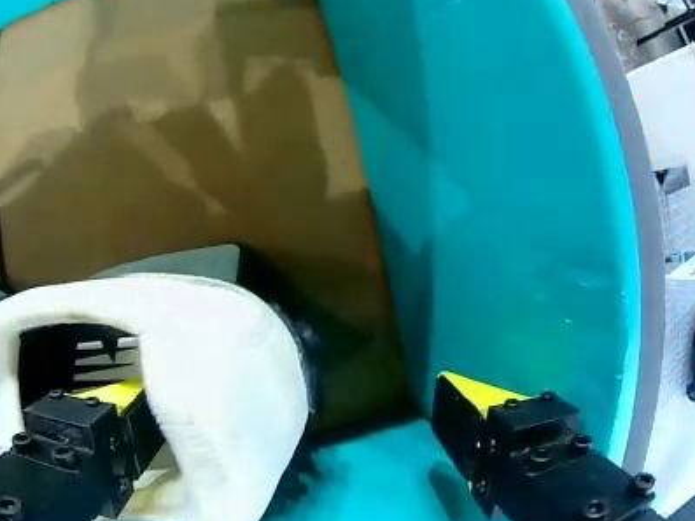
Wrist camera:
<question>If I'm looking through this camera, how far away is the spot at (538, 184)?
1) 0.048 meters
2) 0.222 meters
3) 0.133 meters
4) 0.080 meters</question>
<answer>4</answer>
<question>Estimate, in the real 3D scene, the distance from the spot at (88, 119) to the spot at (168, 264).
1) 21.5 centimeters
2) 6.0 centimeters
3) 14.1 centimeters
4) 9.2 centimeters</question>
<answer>4</answer>
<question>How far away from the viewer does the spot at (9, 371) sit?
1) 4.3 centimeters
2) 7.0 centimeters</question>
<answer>2</answer>
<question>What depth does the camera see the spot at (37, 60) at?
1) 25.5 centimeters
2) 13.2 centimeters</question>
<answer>2</answer>
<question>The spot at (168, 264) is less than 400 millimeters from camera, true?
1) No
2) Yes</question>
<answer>2</answer>
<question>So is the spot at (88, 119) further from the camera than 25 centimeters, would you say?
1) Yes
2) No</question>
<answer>2</answer>
